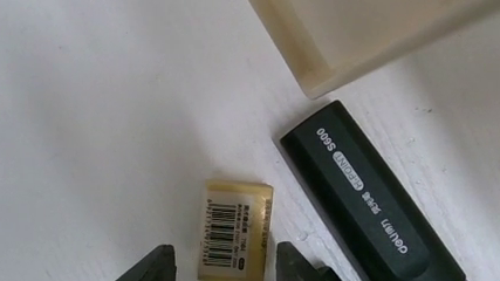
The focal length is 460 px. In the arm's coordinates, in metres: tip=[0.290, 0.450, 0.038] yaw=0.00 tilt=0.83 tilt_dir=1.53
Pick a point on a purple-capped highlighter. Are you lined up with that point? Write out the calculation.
Purple-capped highlighter: at (387, 237)
Spot straight below the gripper: (226, 247)
Gap right in the picture: about 0.050 m
Gap up in the picture: about 0.003 m
Picture right, in the arm's axes = (cos(yaw), sin(yaw)) = (cos(0.00), sin(0.00)) = (1.000, 0.000)
Picture up, in the arm's axes = (-sin(yaw), cos(yaw)) = (0.000, 1.000)
Move = gap right * picture right + gap up * picture up = 0.050 * (1.000, 0.000) + 0.003 * (0.000, 1.000) = (0.050, 0.003) m
Target = tip + move = (0.290, 0.450) + (0.050, 0.003) = (0.340, 0.453) m
Length of the move = sqrt(0.050^2 + 0.003^2) = 0.050 m
Lined up (within 0.02 m)? 0.050 >= 0.02, so no
